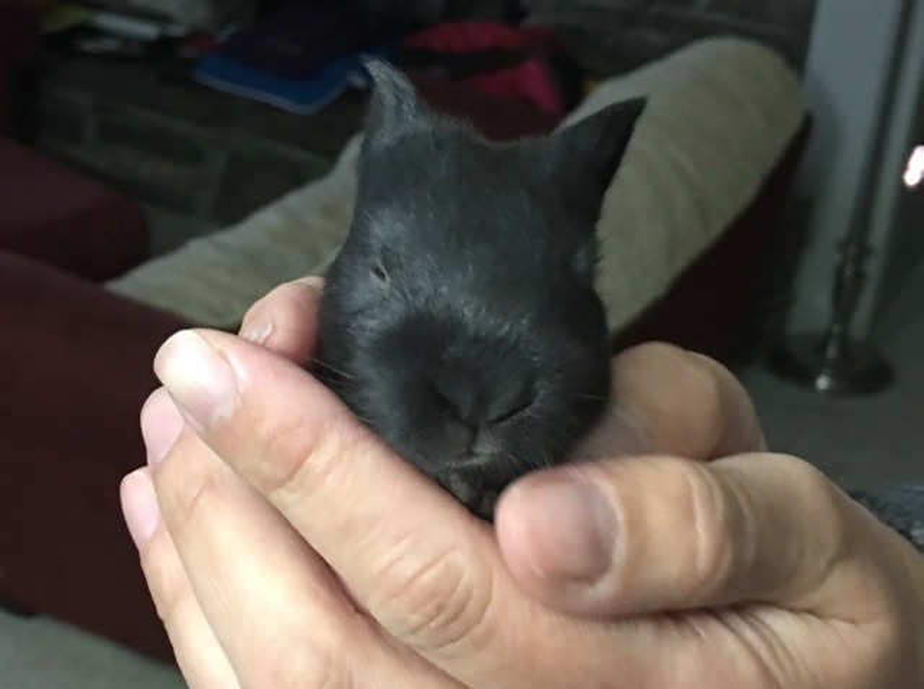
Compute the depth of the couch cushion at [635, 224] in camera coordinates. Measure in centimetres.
Approximately 157.3 centimetres.
